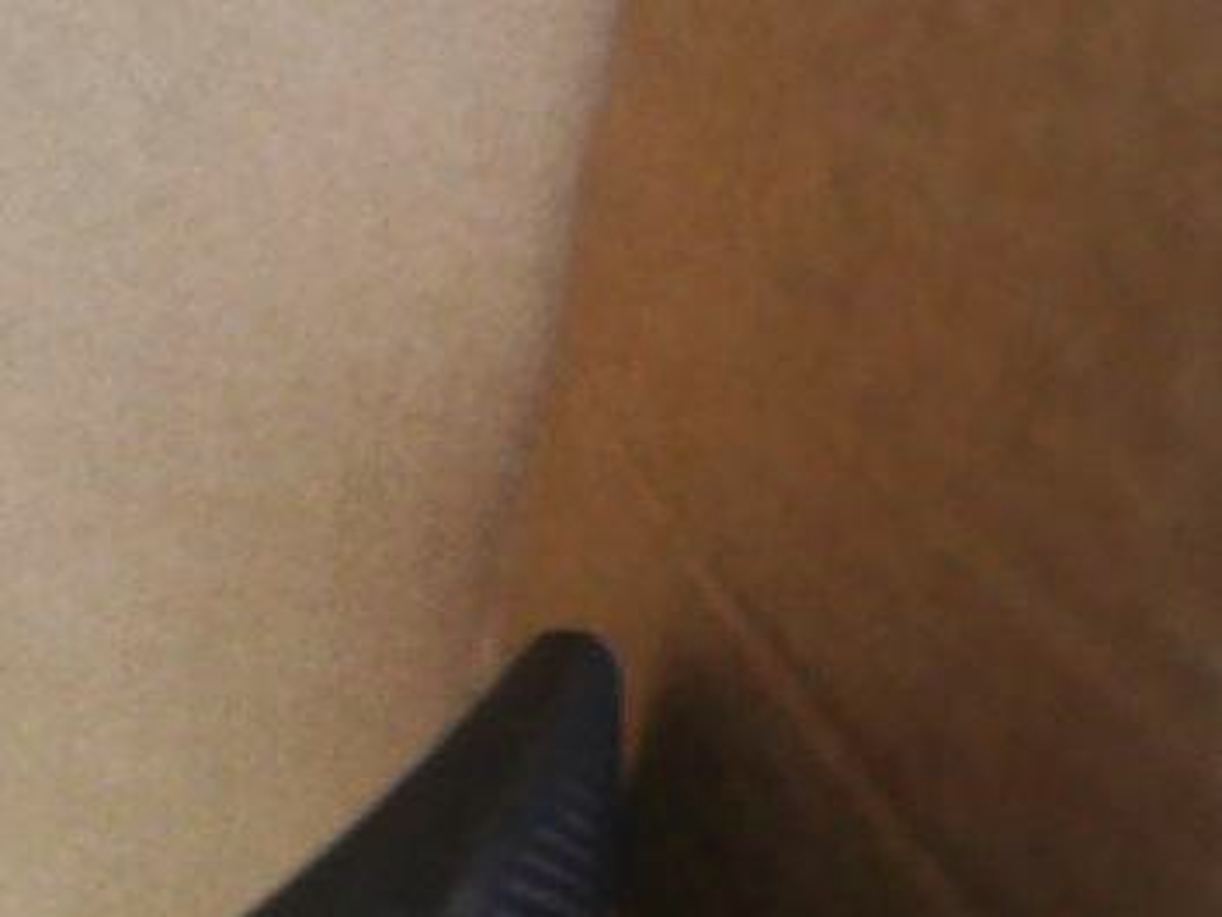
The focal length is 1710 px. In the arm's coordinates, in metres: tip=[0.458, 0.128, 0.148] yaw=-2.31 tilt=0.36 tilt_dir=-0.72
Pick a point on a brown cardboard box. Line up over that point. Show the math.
Brown cardboard box: pixel (151, 178)
Where the gripper would land: (842, 614)
Gap right in the picture ≈ -0.070 m
Gap up in the picture ≈ 0.042 m
Picture right, in the arm's axes = (cos(yaw), sin(yaw)) = (cos(-2.31), sin(-2.31)) = (-0.674, -0.739)
Picture up, in the arm's axes = (-sin(yaw), cos(yaw)) = (0.739, -0.674)
Move = gap right · picture right + gap up · picture up = -0.070 · (-0.674, -0.739) + 0.042 · (0.739, -0.674) = (0.078, 0.023) m
Goal = tip + move = (0.458, 0.128) + (0.078, 0.023) = (0.536, 0.151) m
Length of the move = √(0.078² + 0.023²) = 0.081 m
Lined up before the move (within 0.02 m)? 0.081 ≥ 0.02, so no
